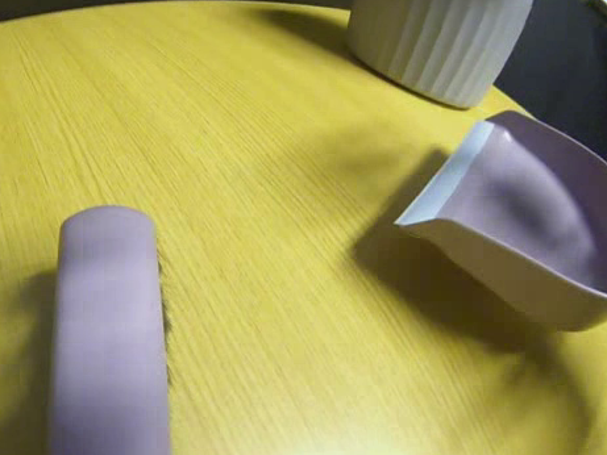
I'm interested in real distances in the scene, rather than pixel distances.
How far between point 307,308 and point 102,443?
13.3cm

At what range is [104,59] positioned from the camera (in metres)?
0.322

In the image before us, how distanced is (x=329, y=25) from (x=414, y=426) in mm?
550

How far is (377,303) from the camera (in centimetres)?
23.0

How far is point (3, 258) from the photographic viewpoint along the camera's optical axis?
169 mm

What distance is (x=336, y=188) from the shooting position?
28.2 cm

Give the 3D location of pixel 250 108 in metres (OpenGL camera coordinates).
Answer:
(-0.033, 0.104, -0.319)

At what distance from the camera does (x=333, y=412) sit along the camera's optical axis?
17.9cm

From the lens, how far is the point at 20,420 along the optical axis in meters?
0.123

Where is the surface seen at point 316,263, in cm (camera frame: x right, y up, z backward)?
(0.7, -2.2, -23.2)

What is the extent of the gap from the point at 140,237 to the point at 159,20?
1.298 feet

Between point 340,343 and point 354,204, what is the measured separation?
10.9cm

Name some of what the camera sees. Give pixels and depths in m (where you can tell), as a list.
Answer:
- white ribbed garbage bin (436,21)
- dustpan (545,232)
- pale lilac broom (111,370): 0.106 m

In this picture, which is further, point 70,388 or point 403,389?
point 403,389

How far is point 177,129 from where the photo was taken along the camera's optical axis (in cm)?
27.4

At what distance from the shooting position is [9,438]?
11.6cm

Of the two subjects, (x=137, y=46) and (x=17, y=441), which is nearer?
(x=17, y=441)

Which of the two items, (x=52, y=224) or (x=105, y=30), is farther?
(x=105, y=30)
